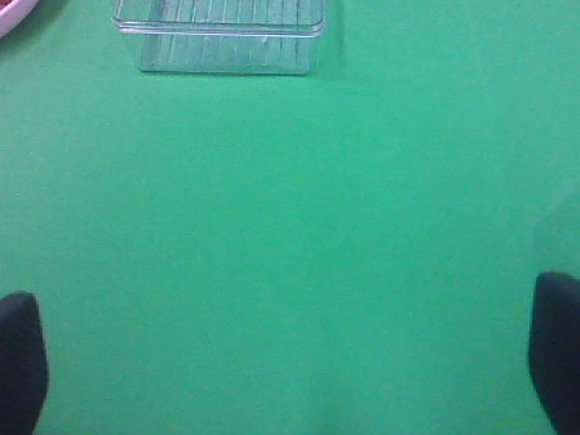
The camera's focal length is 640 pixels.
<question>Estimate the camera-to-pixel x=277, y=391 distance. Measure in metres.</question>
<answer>0.325 m</answer>
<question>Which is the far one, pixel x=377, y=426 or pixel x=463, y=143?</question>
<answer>pixel x=463, y=143</answer>
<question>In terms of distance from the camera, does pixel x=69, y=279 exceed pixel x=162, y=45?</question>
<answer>no</answer>
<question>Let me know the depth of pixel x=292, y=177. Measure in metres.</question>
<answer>0.385 m</answer>
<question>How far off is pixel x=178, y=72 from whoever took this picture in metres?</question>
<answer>0.423 m</answer>
